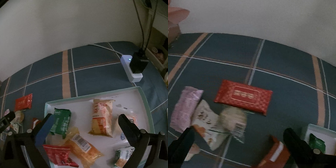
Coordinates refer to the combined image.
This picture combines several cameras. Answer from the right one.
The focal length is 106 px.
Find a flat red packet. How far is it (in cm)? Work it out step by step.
Position in the image: (243, 96)
Edges: (218, 89), (269, 103)
Size in the image = sqrt((269 - 218)^2 + (103 - 89)^2) = 53 px
Real size: about 11.9 cm
Depth = focal length * real size / size in the image = 106 * 11.9 / 53 = 23.8 cm
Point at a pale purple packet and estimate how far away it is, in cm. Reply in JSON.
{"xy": [186, 108], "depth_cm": 19.3}
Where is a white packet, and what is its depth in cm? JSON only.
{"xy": [207, 126], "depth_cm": 19.5}
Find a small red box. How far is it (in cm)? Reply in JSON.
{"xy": [273, 161], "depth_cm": 15.8}
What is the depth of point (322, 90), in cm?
24.1
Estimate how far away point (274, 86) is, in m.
0.249
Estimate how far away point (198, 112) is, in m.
0.209
